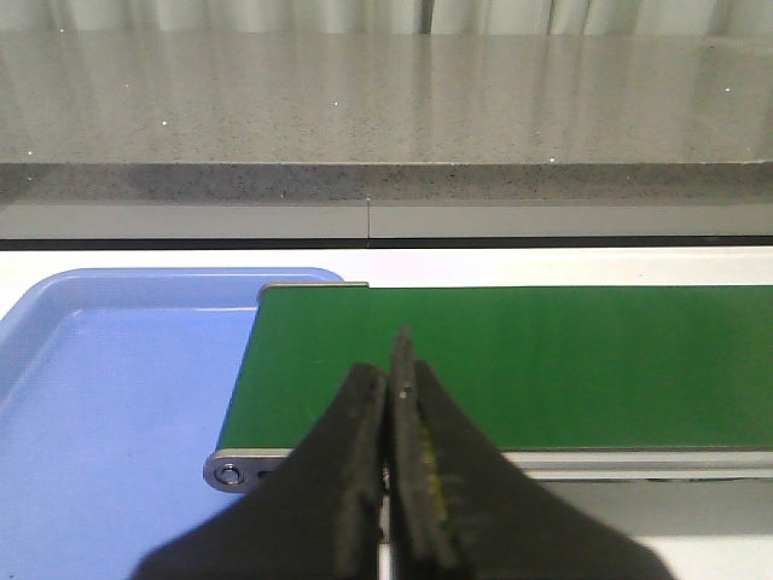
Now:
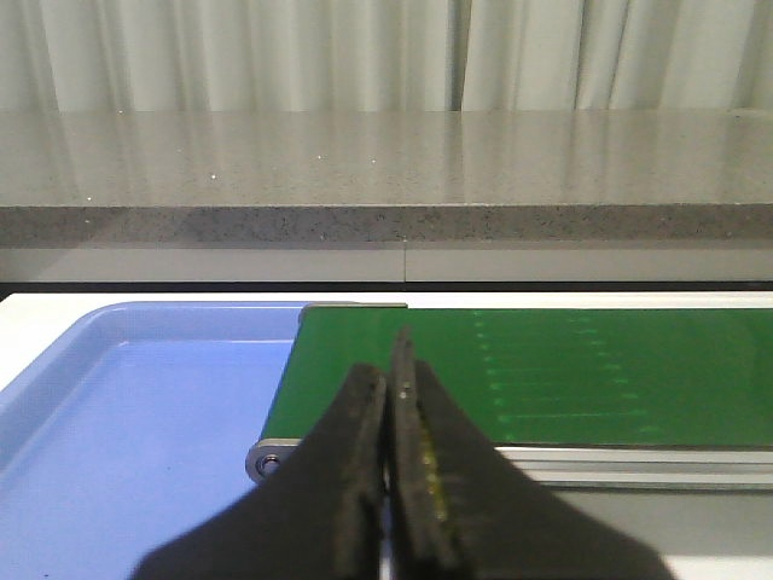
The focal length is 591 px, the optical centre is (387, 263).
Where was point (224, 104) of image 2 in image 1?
[174, 21]
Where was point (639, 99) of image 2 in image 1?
[615, 25]
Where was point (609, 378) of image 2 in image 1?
[562, 370]
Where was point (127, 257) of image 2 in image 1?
[76, 215]
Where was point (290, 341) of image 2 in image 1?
[251, 309]
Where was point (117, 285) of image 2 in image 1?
[68, 243]
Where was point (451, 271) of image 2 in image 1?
[414, 228]
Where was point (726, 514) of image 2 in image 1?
[665, 492]
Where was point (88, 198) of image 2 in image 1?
[29, 153]
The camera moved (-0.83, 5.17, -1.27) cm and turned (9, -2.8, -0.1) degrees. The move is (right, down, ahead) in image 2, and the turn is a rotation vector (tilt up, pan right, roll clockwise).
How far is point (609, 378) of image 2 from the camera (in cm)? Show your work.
Same point in image 1: (562, 370)
Lens distortion: small
With the camera's turn undone = (562, 370) rotated by (-9, 2.8, 0.1) degrees = (602, 473)
Disparity in y = 473 − 378 = 95 px
Pixels from centre = 473 − 263 = 210 px
Depth = (focal length × move down − pixels from centre × move ahead) / disparity = (591 × 5.17 − 210 × (-1.27)) / 95 = (3055.47 − (-266.7)) / 95 = 3322.17 / 95 = 35.0 cm
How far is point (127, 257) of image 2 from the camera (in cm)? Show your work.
Same point in image 1: (76, 215)
Lens distortion: small
With the camera's turn undone = (76, 215) rotated by (-9, 2.8, 0.1) degrees = (112, 308)
Disparity in y = 308 − 257 = 51 px
Pixels from centre = 308 − 263 = 45 px
Depth = (focal length × move down − pixels from centre × move ahead) / disparity = (591 × 5.17 − 45 × (-1.27)) / 51 = (3055.47 − (-57.15)) / 51 = 3112.62 / 51 = 61.0 cm
